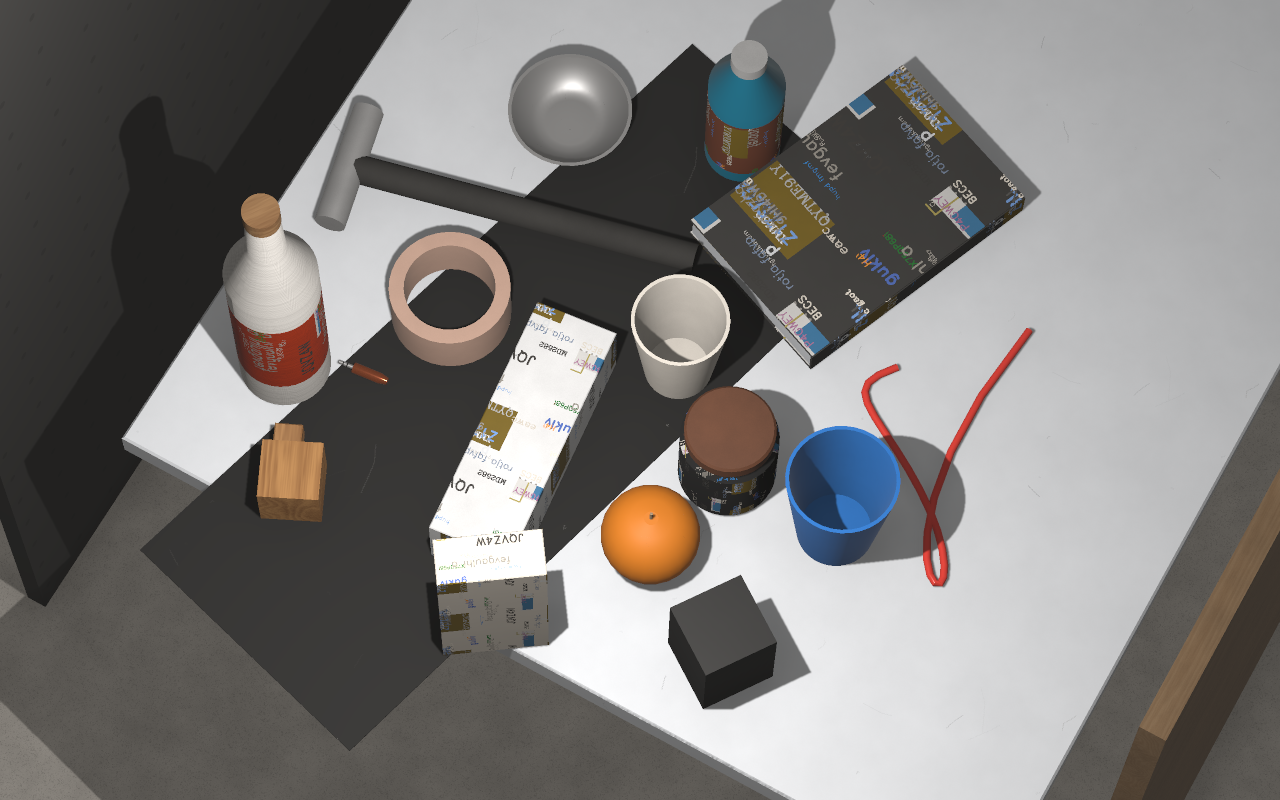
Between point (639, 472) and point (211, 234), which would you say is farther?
point (211, 234)

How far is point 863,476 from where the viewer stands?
3494 mm

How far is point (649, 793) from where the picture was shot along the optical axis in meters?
4.069

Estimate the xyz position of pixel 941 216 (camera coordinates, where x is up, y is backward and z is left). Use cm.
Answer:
(15.4, -360.7, -25.3)

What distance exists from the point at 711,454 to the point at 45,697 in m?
0.933

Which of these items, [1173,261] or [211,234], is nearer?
[1173,261]

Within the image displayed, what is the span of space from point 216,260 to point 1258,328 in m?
1.050

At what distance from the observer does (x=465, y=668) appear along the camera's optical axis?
411.4cm

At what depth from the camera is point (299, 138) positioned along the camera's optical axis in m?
4.155

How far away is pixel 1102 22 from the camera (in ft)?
12.167

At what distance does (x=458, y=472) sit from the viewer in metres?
3.472

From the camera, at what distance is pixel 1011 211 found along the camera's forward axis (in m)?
3.619

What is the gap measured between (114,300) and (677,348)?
1.910ft

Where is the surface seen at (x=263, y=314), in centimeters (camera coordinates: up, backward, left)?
(6.7, -339.0, 29.7)

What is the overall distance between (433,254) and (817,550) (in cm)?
41.0

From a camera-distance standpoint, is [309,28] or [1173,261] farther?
[309,28]

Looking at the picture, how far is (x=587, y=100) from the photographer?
3668 mm
